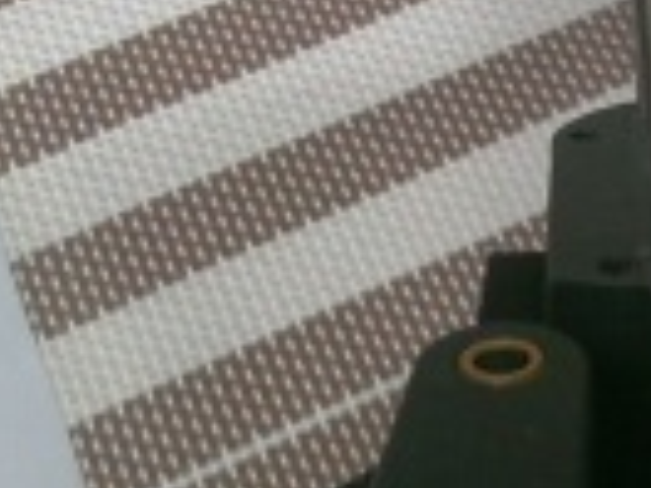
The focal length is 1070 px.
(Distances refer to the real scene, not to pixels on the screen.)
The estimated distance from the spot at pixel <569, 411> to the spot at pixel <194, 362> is 8.2 cm.
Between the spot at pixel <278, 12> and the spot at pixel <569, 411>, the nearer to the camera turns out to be the spot at pixel <569, 411>.
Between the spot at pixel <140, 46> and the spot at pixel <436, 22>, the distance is 4.0 cm.
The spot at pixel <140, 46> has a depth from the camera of 15.2 cm.
